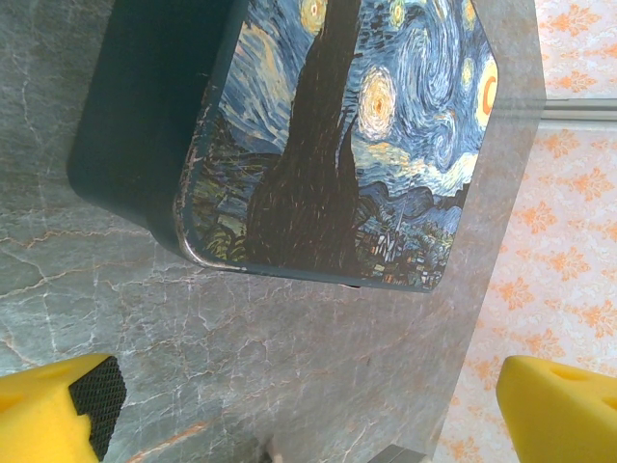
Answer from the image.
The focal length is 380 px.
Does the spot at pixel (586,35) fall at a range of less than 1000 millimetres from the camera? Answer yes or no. yes
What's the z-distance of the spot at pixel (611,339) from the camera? The z-distance from the camera to the spot at pixel (611,339) is 567 millimetres.
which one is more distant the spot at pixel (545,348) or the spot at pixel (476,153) Of the spot at pixel (545,348) and the spot at pixel (476,153), the more distant from the viewpoint is the spot at pixel (545,348).
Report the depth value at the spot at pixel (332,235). The camera is separated from the spot at pixel (332,235) by 122 millimetres.
